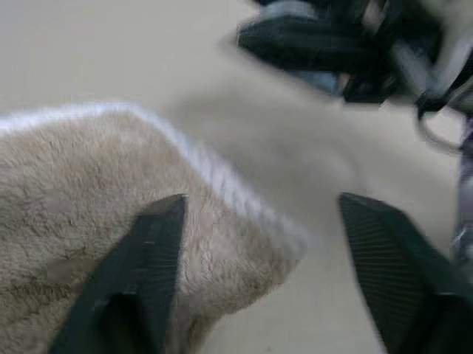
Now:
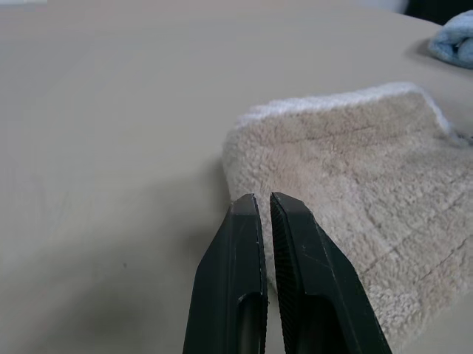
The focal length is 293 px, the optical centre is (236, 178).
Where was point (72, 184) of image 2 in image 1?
out of view
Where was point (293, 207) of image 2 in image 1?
on the gripper
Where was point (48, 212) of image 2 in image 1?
out of view
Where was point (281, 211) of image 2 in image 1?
on the gripper
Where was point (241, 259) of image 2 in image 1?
on the gripper
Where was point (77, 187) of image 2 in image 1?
out of view
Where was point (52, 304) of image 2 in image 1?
out of view
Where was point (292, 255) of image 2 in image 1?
on the gripper
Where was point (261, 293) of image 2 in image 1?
on the gripper
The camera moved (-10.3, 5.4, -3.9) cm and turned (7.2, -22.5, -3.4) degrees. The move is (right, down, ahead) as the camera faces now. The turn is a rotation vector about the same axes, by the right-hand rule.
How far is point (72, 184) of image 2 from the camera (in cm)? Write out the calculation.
Same point in image 1: out of view, so can't triangulate
Depth by eye ~ 17.3 cm
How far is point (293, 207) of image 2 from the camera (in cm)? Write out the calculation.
Same point in image 1: it moves with the camera, so can't triangulate
Depth by eye ~ 8.1 cm
